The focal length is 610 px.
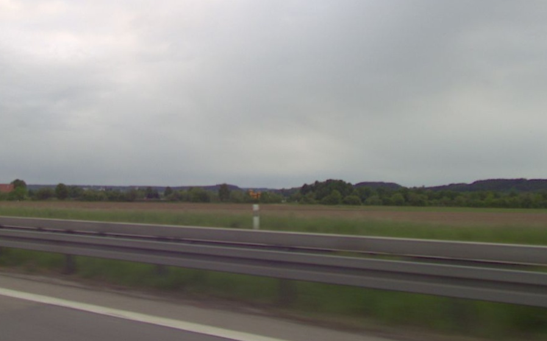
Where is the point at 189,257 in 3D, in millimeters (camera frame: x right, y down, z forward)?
(-1117, 1121, 7974)

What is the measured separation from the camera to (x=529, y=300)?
6.08 meters

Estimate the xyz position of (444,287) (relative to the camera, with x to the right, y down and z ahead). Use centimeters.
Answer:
(161, 110, 643)

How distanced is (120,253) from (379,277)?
374 centimetres

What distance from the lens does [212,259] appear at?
25.6 feet

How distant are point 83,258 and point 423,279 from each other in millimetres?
5919

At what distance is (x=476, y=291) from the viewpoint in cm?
629

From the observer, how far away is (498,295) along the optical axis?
6197mm

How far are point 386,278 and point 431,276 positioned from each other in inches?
16.8

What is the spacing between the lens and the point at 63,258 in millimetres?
10335

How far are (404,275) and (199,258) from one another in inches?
98.2

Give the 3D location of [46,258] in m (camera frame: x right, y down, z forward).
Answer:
(-4.07, 1.55, 10.41)

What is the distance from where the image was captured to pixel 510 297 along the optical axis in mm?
6149

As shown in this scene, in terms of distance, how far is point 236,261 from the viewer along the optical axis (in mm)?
7646

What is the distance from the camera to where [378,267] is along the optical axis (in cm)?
673

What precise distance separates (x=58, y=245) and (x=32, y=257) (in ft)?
5.19

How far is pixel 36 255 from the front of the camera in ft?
34.6
